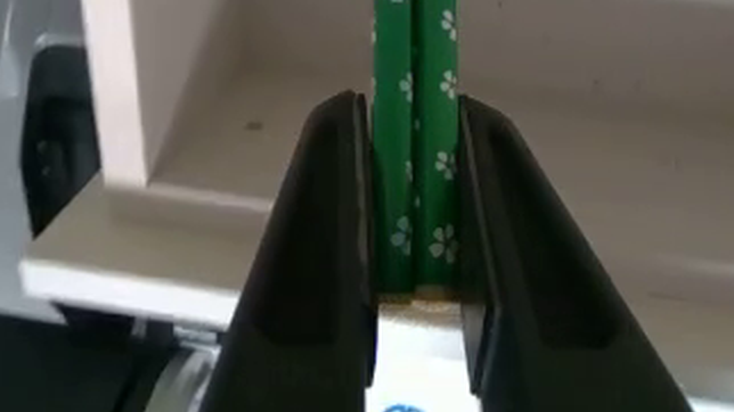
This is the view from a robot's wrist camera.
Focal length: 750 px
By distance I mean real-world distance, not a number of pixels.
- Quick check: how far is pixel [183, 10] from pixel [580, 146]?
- 185 mm
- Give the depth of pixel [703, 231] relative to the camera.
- 292 mm
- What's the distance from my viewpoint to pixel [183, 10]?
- 284 mm
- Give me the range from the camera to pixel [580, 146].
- 342 mm
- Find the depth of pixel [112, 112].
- 259 mm
